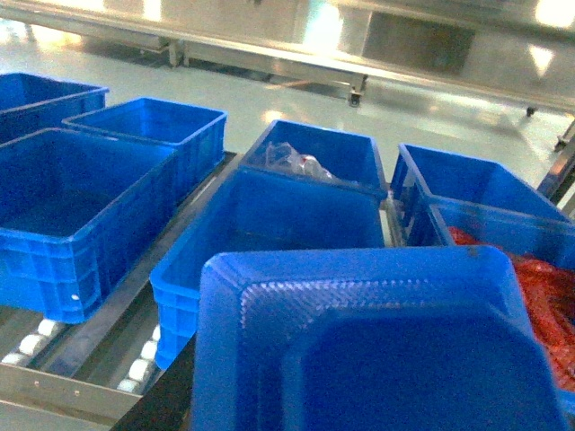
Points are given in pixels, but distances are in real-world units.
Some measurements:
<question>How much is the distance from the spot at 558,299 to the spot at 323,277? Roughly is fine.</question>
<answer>Close to 33in.</answer>
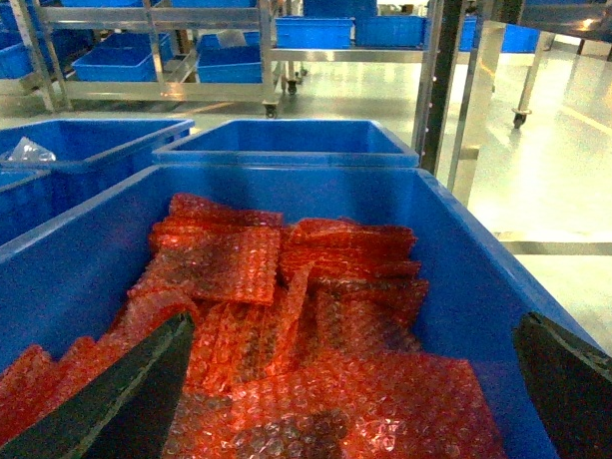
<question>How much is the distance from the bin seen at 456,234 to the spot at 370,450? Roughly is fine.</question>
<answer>Close to 8in.</answer>
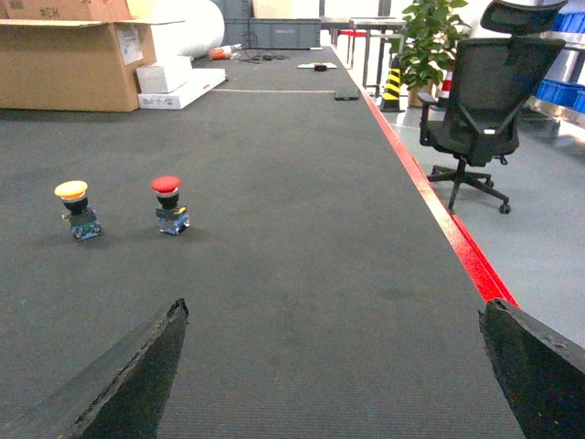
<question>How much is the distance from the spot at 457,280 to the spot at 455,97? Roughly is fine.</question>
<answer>Close to 71in.</answer>
